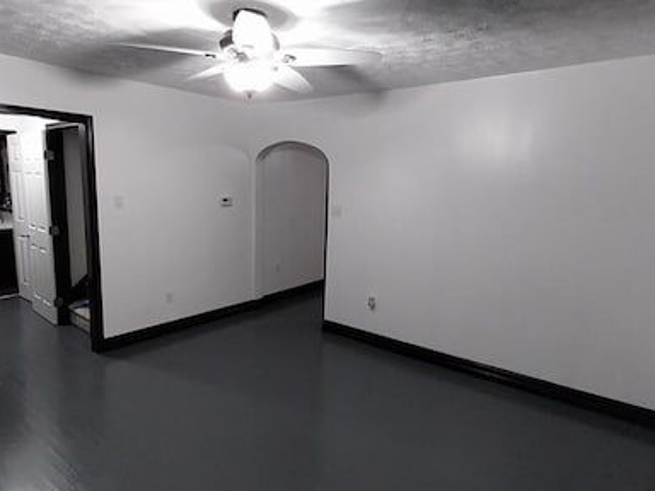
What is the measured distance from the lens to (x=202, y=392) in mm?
3155

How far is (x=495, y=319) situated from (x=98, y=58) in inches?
140

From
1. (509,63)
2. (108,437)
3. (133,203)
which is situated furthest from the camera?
(133,203)

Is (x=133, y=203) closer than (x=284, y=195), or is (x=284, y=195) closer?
(x=133, y=203)

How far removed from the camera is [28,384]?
3132 mm

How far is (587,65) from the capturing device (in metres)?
3.02

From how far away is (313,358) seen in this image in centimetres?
388

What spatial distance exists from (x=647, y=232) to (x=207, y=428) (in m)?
3.07

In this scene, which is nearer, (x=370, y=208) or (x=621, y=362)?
(x=621, y=362)

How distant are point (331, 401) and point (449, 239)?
5.36 feet

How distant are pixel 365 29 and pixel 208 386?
264 cm

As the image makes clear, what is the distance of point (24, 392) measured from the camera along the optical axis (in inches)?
119

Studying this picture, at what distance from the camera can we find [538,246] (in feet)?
11.0

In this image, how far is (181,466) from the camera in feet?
7.71

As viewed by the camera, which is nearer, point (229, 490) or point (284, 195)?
point (229, 490)

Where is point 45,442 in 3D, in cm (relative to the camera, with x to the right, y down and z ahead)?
(-168, 117, 247)

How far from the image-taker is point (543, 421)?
3.03 meters

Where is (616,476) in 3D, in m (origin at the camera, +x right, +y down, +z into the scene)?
(1.56, 1.26, 2.50)

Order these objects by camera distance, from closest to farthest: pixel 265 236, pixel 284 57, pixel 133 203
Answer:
pixel 284 57
pixel 133 203
pixel 265 236

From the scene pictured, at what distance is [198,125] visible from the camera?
14.1ft

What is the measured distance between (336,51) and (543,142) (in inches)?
74.9

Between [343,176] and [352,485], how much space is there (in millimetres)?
2753

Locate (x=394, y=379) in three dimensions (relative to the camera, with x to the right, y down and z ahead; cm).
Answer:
(53, 107, 355)
